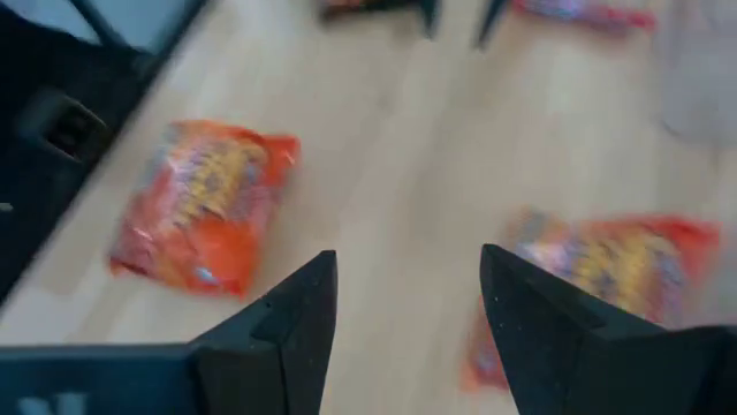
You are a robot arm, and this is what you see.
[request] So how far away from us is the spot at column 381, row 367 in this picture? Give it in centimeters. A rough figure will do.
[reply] 27 centimeters from the camera.
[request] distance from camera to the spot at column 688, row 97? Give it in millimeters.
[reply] Looks like 340 millimeters.
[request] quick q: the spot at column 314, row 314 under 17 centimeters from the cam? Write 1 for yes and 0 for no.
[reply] 1
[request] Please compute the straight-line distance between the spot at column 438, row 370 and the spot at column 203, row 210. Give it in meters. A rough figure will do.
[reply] It comes to 0.21 meters.
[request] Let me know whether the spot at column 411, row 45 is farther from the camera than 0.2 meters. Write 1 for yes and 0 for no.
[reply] 1
